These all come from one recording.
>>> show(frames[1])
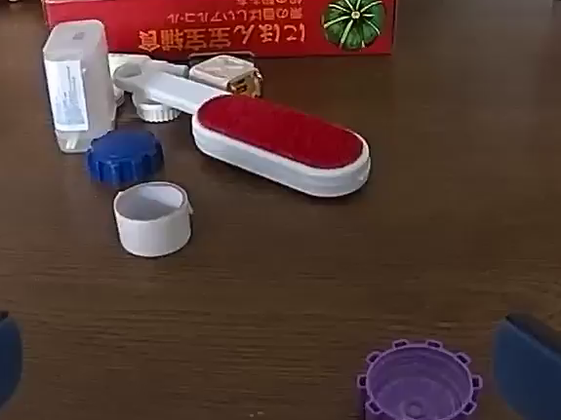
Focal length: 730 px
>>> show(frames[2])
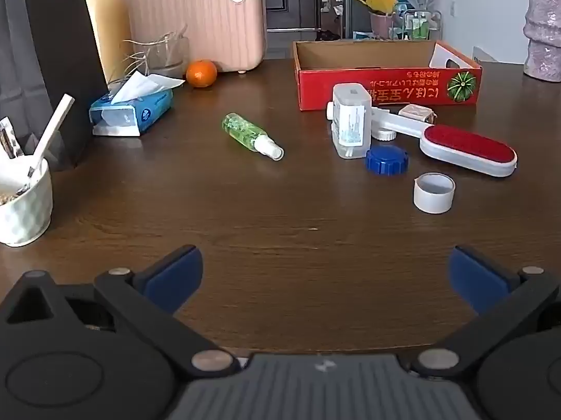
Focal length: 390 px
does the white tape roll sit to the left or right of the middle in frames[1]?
left

